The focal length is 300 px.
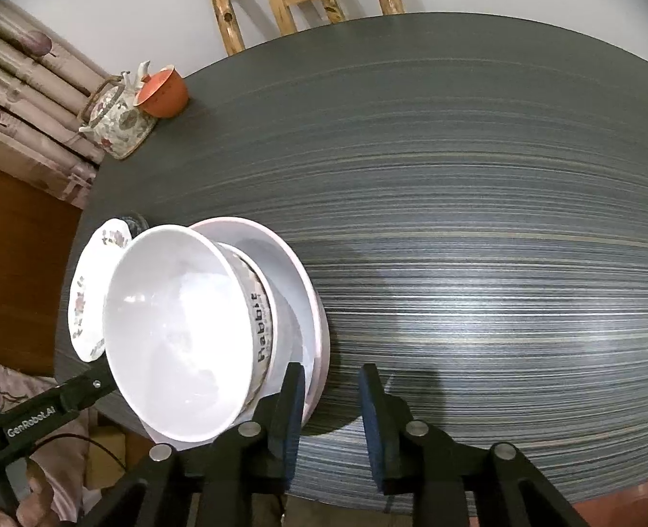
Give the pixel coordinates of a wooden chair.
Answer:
[277,1]

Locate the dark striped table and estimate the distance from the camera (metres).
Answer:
(498, 209), 0.193 metres

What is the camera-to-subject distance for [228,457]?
0.198ft

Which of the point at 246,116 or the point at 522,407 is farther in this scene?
the point at 246,116

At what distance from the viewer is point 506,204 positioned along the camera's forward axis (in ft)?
0.629

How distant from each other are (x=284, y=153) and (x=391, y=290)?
0.560 feet

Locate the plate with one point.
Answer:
[281,254]

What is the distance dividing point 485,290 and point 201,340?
186 millimetres

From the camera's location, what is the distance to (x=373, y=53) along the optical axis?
11.54 inches

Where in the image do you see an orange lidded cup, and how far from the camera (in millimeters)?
(164, 92), 340 millimeters

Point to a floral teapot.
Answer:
(121, 118)

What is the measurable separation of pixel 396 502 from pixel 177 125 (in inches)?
20.52

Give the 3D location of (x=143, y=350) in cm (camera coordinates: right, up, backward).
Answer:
(-11.1, -5.0, -15.2)

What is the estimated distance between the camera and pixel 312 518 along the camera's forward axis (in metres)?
0.184

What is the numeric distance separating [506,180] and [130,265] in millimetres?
269

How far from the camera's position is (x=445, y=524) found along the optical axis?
3.7cm

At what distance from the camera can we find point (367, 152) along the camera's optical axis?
24.5 centimetres

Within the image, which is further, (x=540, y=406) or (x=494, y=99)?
(x=494, y=99)

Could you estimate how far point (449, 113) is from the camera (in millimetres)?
232

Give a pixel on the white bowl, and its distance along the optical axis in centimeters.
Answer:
(176,325), 16.2 centimeters

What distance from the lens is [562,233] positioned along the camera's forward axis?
17.0 cm

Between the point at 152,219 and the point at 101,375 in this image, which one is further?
the point at 152,219

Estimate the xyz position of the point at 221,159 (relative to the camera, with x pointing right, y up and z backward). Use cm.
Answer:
(-11.5, 12.0, -30.8)
